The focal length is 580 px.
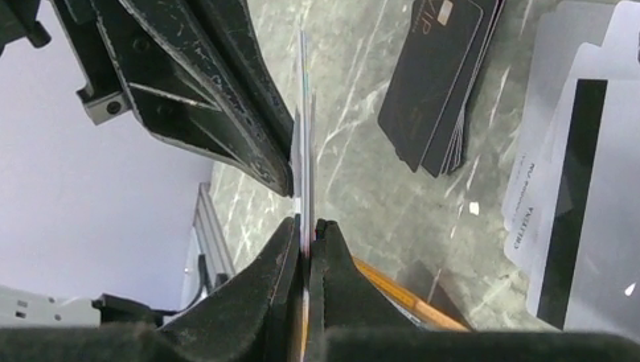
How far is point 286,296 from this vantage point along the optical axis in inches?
3.62

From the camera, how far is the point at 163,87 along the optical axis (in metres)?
0.219

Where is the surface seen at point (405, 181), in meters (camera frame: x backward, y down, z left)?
(-0.305, 0.000, -0.045)

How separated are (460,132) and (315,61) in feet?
0.677

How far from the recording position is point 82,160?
2.434ft

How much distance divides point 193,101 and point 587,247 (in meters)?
0.145

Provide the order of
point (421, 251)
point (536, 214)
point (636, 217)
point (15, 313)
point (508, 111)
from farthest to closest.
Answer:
point (15, 313), point (421, 251), point (508, 111), point (536, 214), point (636, 217)

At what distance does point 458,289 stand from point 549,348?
23.4cm

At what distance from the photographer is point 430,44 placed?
0.277m

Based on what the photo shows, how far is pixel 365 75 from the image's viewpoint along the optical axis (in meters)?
0.358

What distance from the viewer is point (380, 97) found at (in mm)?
338

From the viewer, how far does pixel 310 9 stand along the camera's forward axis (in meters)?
0.459

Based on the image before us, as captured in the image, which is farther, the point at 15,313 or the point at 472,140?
the point at 15,313

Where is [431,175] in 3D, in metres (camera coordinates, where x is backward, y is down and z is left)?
(-0.283, -0.003, -0.055)

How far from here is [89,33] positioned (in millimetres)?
223

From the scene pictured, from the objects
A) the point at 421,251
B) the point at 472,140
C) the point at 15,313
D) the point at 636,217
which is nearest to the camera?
the point at 636,217

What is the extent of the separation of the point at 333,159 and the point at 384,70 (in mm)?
83

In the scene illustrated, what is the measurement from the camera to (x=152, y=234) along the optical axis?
825mm

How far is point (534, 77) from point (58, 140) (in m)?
0.650

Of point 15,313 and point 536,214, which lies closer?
point 536,214

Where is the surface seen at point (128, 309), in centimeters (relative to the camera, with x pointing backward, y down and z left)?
(-53.7, 11.8, 17.6)

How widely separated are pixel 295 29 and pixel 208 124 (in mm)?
287

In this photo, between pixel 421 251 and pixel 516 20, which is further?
pixel 421 251
